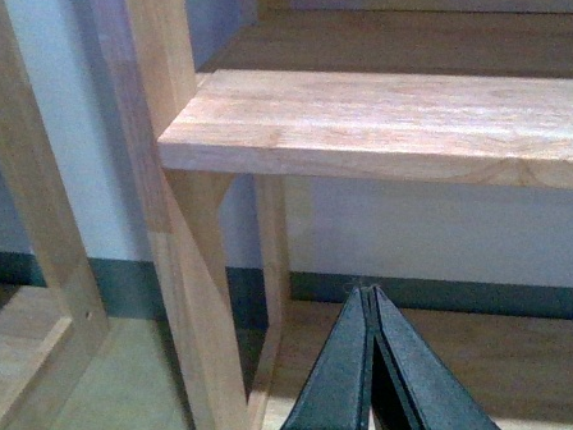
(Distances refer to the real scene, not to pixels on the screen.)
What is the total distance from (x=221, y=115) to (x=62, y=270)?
46.8cm

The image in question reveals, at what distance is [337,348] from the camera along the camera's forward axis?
7.9 cm

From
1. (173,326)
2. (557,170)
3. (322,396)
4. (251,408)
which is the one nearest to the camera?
(322,396)

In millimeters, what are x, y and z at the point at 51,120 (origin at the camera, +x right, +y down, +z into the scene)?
(-266, -107, 590)

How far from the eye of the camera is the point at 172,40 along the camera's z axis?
256mm

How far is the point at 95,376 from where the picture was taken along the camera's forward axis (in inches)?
27.32

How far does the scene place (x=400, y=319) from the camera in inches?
3.34

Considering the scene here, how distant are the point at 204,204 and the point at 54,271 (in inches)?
16.06

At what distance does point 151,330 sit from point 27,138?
31.7cm

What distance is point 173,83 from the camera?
0.863 ft

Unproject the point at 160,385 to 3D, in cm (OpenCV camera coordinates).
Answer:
(-16.2, 22.0, 67.9)

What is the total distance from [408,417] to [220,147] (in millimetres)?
191

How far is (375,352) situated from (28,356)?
70.2 cm

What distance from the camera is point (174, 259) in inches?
11.36

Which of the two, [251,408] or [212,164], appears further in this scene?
[251,408]

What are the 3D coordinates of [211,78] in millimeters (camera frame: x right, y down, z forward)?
(-47, -86, 319)

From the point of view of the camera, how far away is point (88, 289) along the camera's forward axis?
2.309 ft

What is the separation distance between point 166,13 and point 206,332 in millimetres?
199

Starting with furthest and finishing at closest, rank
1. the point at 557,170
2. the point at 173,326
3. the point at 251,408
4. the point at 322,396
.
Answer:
the point at 251,408
the point at 173,326
the point at 557,170
the point at 322,396

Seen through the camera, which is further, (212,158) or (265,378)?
(265,378)

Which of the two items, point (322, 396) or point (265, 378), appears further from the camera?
point (265, 378)

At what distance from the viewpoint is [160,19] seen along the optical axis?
242 millimetres

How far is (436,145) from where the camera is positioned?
0.768ft
